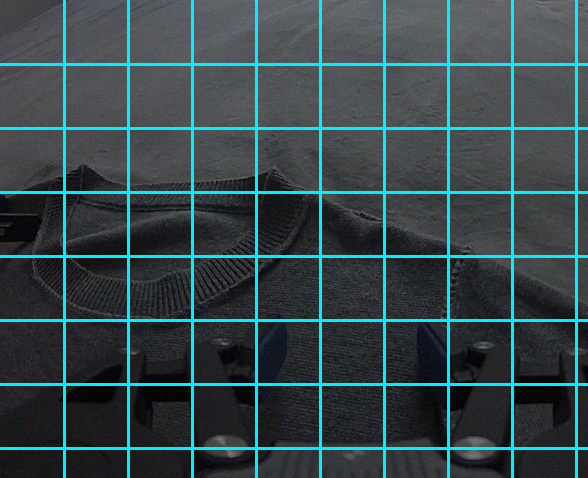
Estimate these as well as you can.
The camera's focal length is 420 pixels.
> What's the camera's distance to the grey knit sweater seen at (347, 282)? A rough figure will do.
0.19 meters.
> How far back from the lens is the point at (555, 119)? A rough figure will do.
0.27 meters.
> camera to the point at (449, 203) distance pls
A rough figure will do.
0.22 meters.
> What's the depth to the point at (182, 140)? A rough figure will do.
0.31 meters.
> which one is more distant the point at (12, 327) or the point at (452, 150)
The point at (452, 150).
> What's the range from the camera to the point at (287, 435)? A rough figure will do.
0.14 meters.
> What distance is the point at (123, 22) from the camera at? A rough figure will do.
0.65 meters.
